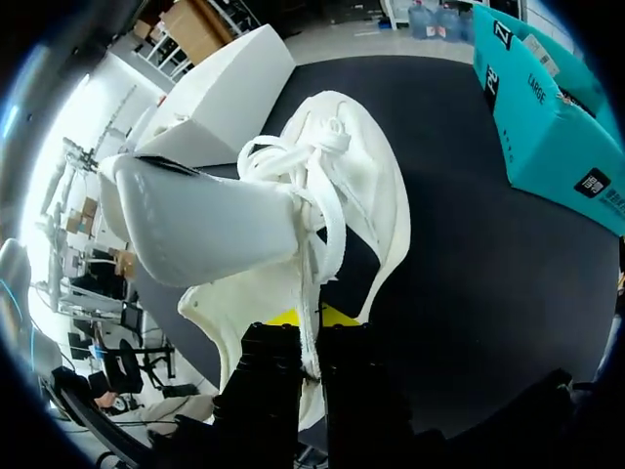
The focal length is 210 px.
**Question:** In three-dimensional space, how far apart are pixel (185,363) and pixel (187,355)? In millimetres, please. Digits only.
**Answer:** 1580

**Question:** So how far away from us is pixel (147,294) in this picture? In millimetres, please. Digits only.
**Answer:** 404

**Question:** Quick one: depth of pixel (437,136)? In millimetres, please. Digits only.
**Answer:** 221

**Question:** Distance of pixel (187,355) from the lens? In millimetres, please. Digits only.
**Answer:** 296

